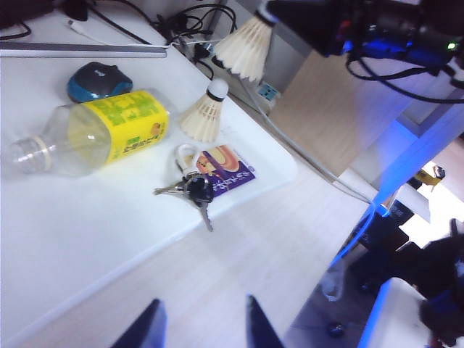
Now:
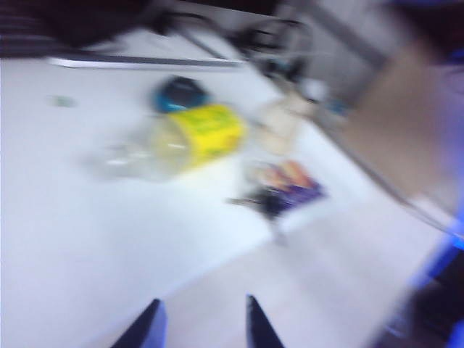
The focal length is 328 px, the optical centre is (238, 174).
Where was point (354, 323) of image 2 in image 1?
[286, 296]
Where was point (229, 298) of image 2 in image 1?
[162, 287]
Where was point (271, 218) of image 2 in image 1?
[201, 205]
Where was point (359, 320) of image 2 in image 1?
[291, 292]
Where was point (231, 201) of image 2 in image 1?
[157, 191]
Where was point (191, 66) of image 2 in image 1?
[113, 52]
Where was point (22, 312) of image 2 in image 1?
out of view
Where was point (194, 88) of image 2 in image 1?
[113, 75]
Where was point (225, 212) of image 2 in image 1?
[153, 202]
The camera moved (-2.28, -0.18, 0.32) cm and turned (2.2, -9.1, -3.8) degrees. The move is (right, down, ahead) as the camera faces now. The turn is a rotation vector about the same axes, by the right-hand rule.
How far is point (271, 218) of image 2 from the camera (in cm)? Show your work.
In image 1: (201, 205)
Lens distortion: small
With the camera's turn undone = (201, 205) rotated by (-2.2, 9.1, 3.8) degrees = (251, 217)
Disparity in x = 251 - 271 = -20 px
Pixels from centre = 251 - 238 = 13 px
Depth = (focal length · move right - pixels from centre · move ahead) / disparity = (328 · (-2.28) - 13 · 0.32) / (-20) = (-747.84 - 4.16) / (-20) = -752 / (-20) = 37.6 cm
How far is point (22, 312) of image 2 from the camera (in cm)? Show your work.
In image 1: out of view, so can't triangulate
Depth by eye ≈ 21.8 cm
